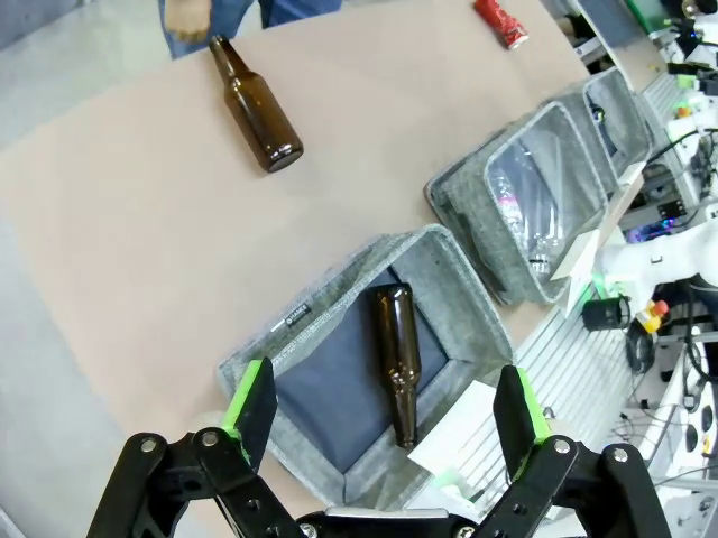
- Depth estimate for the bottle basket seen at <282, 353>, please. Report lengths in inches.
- 13.7 inches.
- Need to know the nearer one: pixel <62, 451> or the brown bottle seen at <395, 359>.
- The brown bottle seen at <395, 359>.
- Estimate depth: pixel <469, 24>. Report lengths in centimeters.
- 67.8 centimeters.
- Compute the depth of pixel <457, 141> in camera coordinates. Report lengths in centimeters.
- 60.8 centimeters.
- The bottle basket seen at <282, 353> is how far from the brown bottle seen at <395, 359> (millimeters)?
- 163 millimeters.
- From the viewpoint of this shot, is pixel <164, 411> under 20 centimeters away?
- No.
